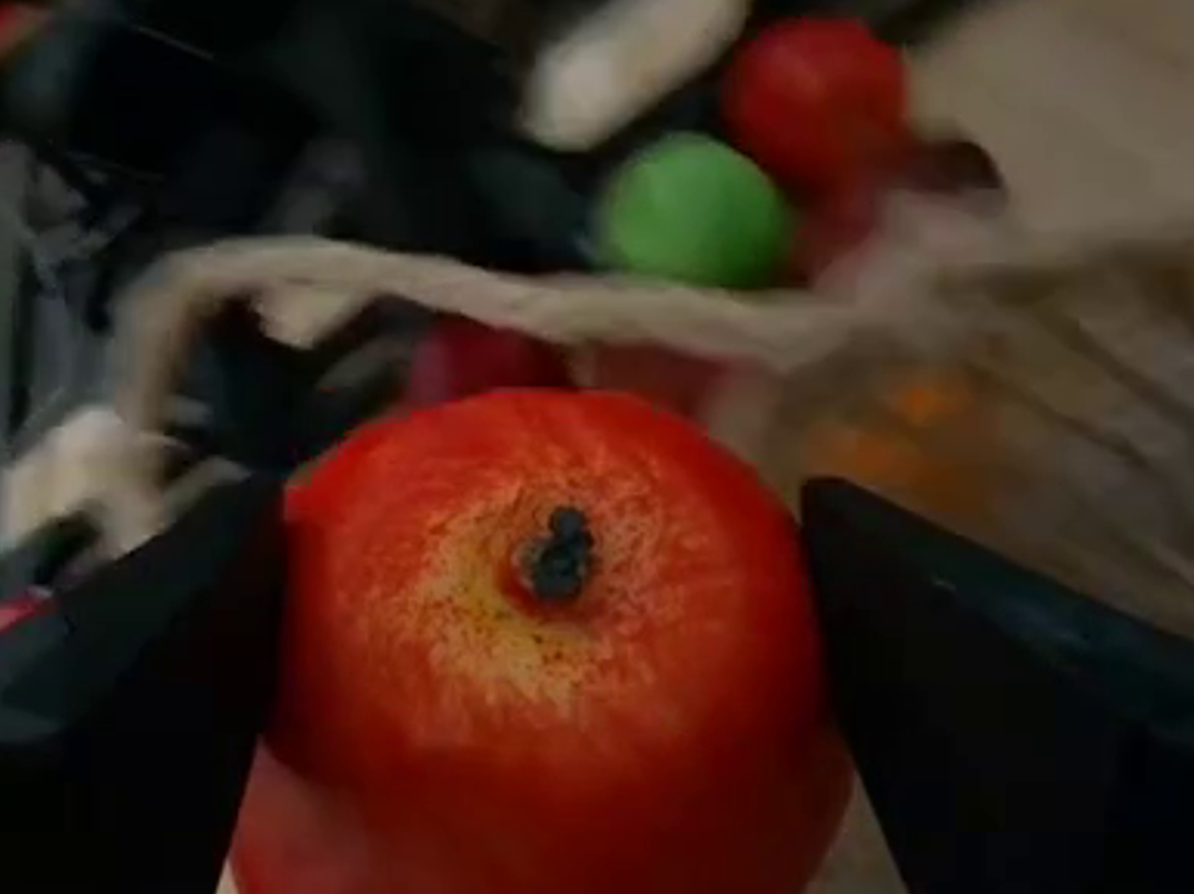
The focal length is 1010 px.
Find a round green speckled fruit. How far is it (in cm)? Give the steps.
Position in the image: (691, 211)
Opposite edges: (609, 188), (789, 234)
Size in the image = sqrt((789 - 609)^2 + (234 - 188)^2) = 186 px
True size: about 8.6 cm
Distance from the camera = focal length * true size / size in the image = 1010 * 8.6 / 186 = 46.7 cm
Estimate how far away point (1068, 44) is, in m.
0.46
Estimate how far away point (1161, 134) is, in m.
0.41
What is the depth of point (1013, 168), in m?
0.44
